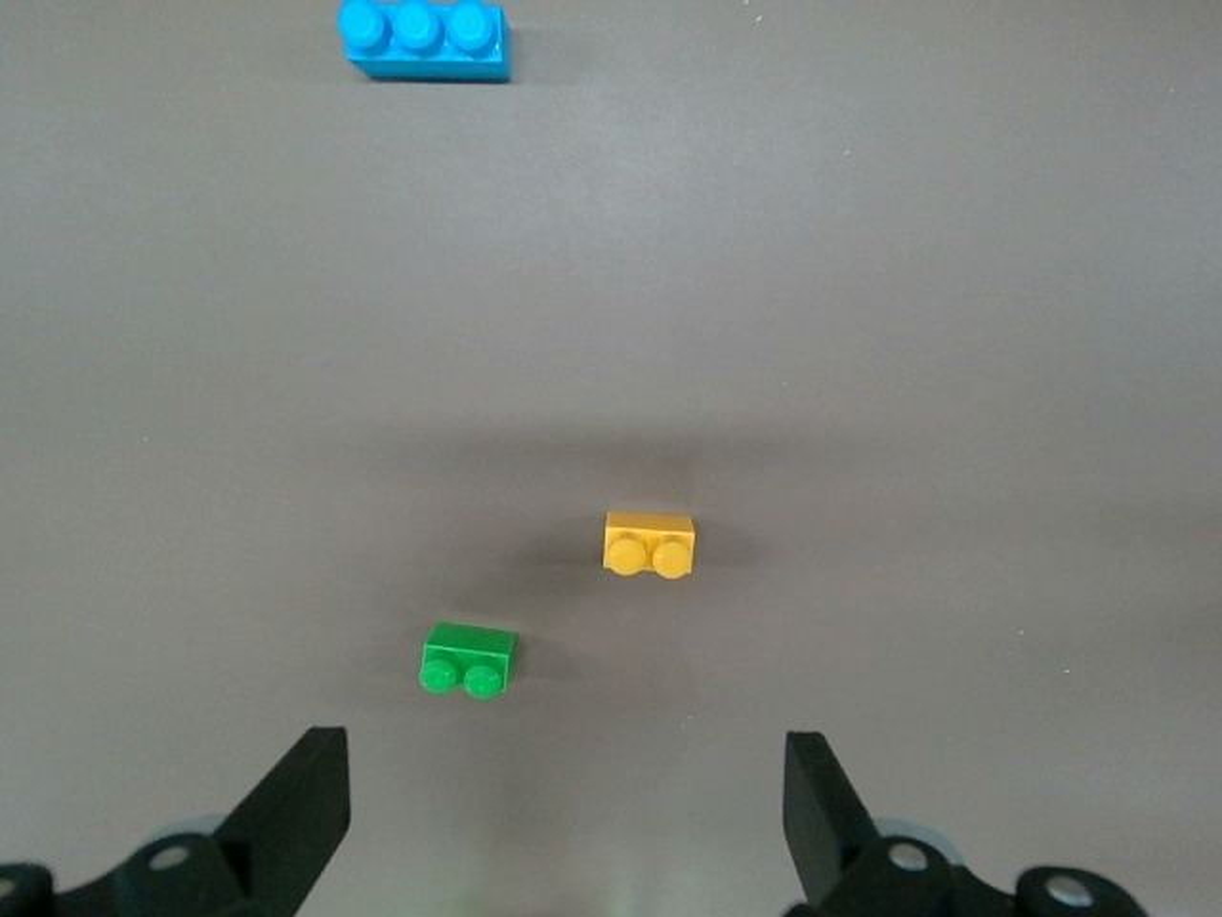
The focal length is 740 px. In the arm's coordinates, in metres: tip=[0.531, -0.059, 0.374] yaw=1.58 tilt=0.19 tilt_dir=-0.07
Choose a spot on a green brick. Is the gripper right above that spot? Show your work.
Green brick: pixel (468, 660)
Where the gripper would land: (610, 409)
Gap right in the image: about -0.105 m
Gap up in the image: about -0.174 m
Image right, in the arm's axes = (cos(yaw), sin(yaw)) = (cos(1.58), sin(1.58)) = (-0.009, 1.000)
Image up, in the arm's axes = (-sin(yaw), cos(yaw)) = (-1.000, -0.009)
Move = gap right * image right + gap up * image up = -0.105 * (-0.009, 1.000) + (-0.174) * (-1.000, -0.009) = (0.175, -0.103) m
Goal = tip + move = (0.531, -0.059) + (0.175, -0.103) = (0.706, -0.162) m
Distance to move = sqrt(0.175^2 + (-0.103)^2) = 0.203 m
Lined up (within 0.02 m)? 0.203 >= 0.02, so no
